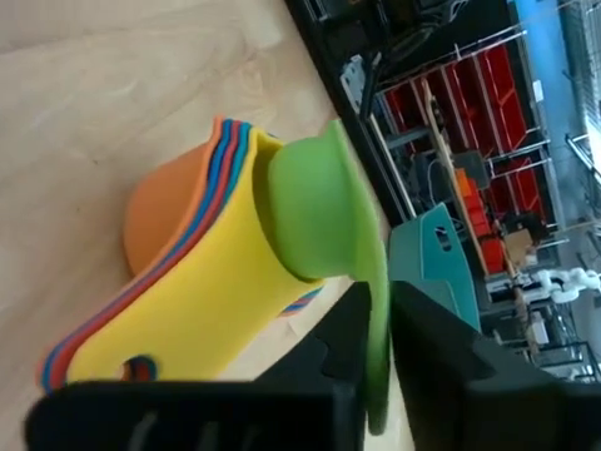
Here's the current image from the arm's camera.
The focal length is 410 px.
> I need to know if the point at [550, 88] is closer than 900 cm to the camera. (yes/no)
yes
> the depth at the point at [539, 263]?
342.5 cm
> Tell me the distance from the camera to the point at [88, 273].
15.4 cm
